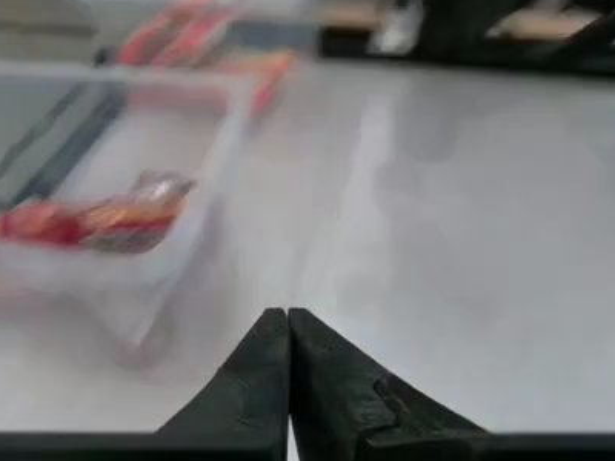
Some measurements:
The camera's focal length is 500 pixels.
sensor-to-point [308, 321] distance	3.9 inches
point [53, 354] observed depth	13.8 inches
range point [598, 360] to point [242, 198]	12.2 inches
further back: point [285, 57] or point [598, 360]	Point [285, 57]
